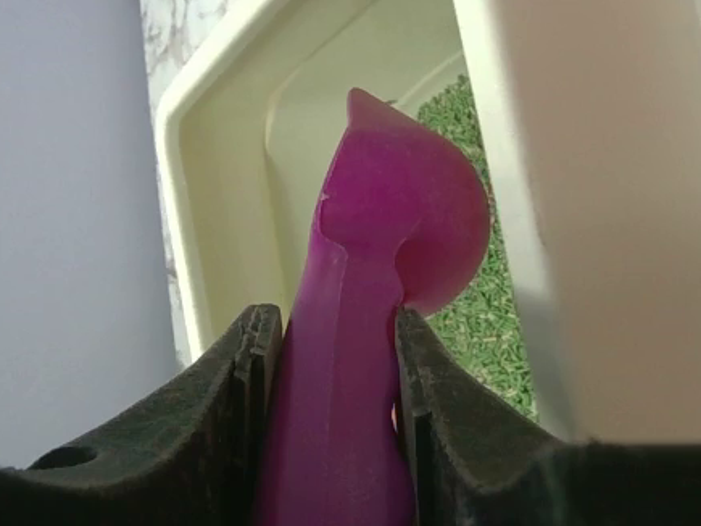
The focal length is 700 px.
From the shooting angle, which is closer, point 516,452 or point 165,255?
point 516,452

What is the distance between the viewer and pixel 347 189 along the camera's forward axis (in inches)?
6.76

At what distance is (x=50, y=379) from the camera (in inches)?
33.36

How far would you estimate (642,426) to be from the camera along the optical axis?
0.446 ft

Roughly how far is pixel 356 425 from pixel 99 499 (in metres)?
0.068

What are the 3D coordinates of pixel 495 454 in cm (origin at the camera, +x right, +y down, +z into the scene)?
(1.5, 2.0, 7.4)

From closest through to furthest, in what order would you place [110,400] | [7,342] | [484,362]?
[484,362], [7,342], [110,400]

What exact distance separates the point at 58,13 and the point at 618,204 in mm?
831

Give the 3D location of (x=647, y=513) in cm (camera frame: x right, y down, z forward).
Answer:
(1.4, 1.1, 3.2)

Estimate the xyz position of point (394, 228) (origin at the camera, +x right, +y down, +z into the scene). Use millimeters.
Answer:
(10, -8, 168)

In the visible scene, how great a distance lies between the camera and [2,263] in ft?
2.651

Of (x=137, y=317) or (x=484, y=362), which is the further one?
(x=137, y=317)

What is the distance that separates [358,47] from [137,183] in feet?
2.108

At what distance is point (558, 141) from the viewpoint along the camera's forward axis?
136 millimetres

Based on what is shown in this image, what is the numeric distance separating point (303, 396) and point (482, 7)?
8.2 cm

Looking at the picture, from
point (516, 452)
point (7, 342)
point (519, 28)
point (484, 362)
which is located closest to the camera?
point (516, 452)

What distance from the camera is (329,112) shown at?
363 mm

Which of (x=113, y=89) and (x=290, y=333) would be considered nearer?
(x=290, y=333)

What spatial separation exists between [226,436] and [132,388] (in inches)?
33.93

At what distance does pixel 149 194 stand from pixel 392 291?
2.593 feet

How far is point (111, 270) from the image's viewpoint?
871 millimetres

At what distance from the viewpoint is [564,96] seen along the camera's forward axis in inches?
5.44

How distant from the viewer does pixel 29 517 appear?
45mm
